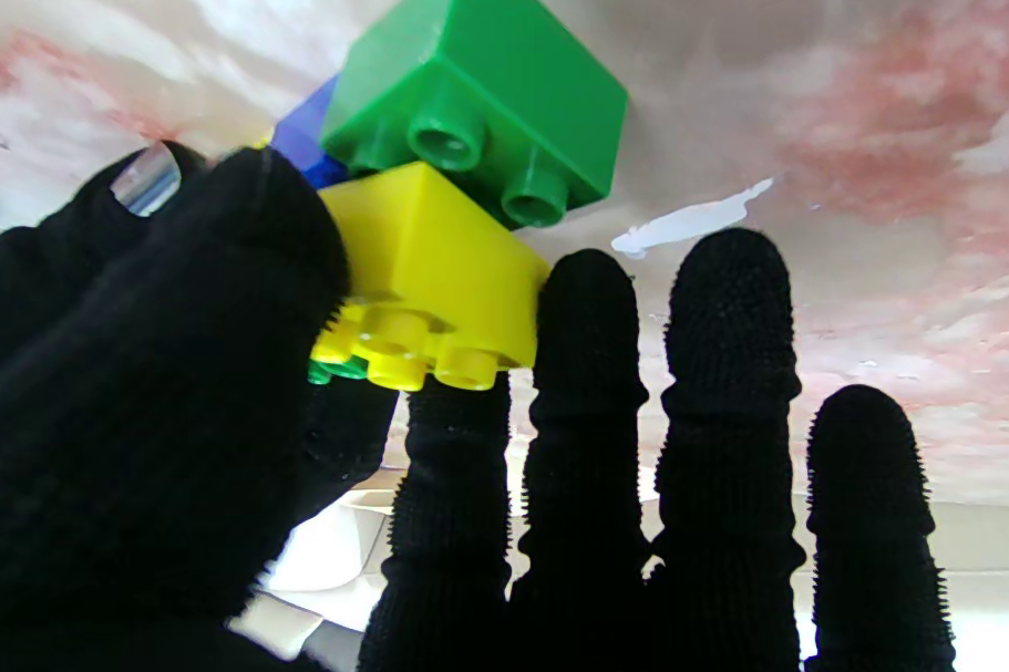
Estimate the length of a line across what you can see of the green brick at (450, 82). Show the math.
Actual size ≈ 4.3 cm
Edge pixels: (352, 49), (619, 139)
Size in the image = √((619 − 352)² + (139 − 49)²) = 282 px
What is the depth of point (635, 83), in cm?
9.7
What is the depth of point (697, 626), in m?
0.10
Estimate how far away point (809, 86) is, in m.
0.09
